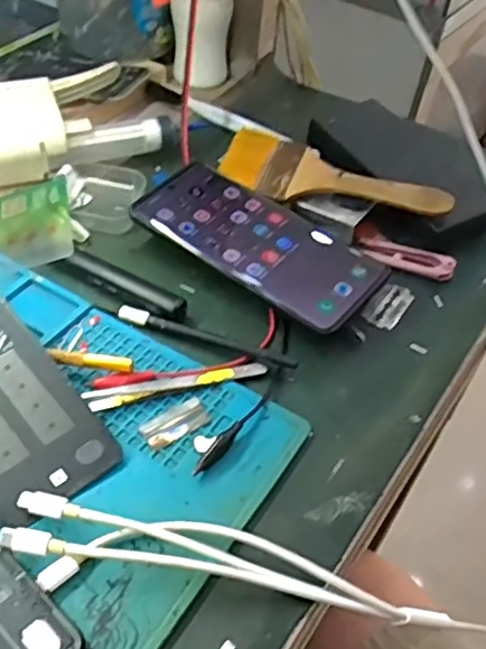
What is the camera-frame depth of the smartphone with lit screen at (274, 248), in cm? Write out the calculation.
Opposite edges: (161, 184), (362, 307)
Real size parallel to the image plane: about 15.6 cm
Size in pixels = sqrt((362 - 161)^2 + (307 - 184)^2) = 236 px
Focal length: about 670 px
Distance = focal length * real size / size in pixels = 670 * 15.6 / 236 = 44.3 cm
